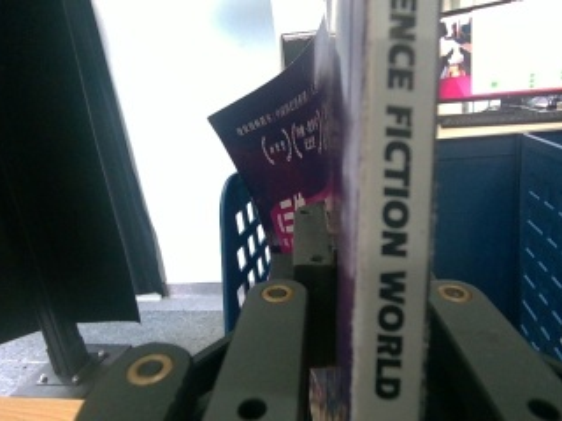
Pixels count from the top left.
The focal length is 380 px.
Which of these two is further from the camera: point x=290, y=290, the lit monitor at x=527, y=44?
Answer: lit monitor at x=527, y=44
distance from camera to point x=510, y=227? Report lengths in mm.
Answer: 234
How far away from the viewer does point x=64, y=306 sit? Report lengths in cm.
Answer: 147.6
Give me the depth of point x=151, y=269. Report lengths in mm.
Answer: 1930
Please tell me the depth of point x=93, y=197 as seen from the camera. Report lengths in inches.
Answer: 55.3
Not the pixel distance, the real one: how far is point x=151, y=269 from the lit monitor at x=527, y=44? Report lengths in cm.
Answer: 190.5
